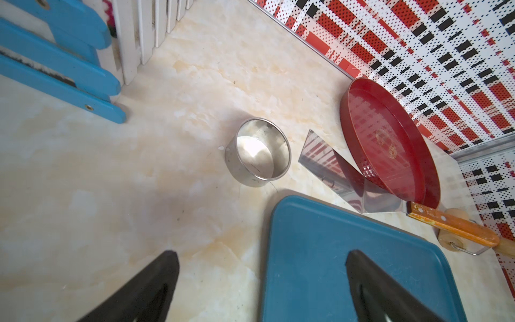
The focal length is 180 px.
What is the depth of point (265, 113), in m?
0.269
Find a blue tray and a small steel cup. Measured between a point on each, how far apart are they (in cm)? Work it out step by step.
Blue tray: pixel (315, 233), depth ~ 22.7 cm
Small steel cup: pixel (258, 151), depth ~ 23.7 cm
Offset in the image plane ~ 12.0 cm
Depth offset = 23.7 - 22.7 = 1.0 cm
Total distance = sqrt(offset in the image plane**2 + depth offset**2) = sqrt(12.0**2 + 1.0**2) = 12.0 cm
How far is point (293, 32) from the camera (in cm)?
45.1
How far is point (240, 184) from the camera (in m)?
0.207
